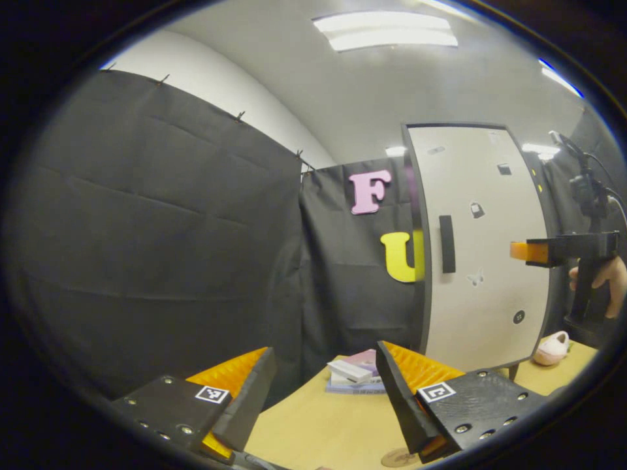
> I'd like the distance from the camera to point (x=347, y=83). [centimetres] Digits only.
168
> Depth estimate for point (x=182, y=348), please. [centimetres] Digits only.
54
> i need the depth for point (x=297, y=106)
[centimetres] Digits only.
208
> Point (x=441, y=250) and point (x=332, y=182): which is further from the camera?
point (x=332, y=182)
